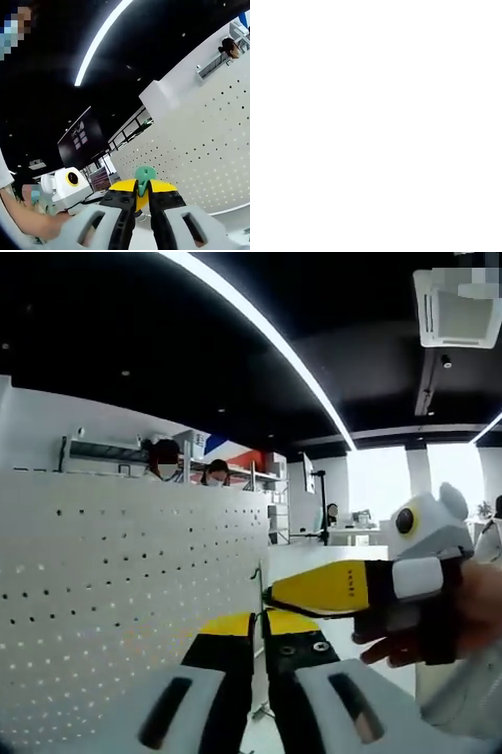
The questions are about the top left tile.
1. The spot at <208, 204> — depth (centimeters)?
19.4 centimeters.
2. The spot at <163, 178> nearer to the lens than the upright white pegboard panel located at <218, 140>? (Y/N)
N.
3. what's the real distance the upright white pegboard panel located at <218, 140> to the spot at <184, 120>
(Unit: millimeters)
99 millimeters.
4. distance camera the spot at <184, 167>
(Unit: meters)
0.254 meters.
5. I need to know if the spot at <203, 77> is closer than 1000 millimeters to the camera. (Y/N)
N.
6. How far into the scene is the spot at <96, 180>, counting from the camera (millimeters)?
839 millimeters.
